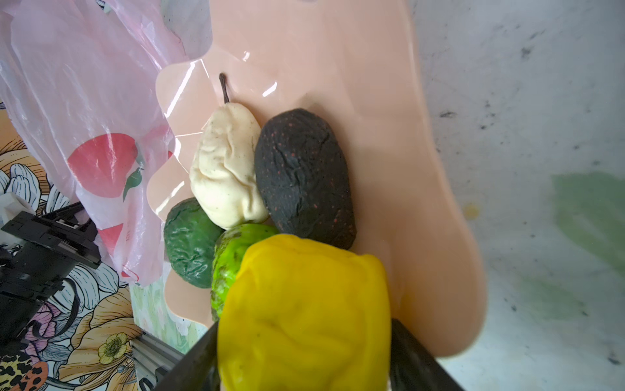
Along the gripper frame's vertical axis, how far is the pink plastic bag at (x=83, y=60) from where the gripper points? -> 10.5 centimeters up
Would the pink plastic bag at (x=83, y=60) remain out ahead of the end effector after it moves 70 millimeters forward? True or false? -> true
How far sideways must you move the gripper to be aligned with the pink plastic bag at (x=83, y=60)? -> 17.2 centimeters left
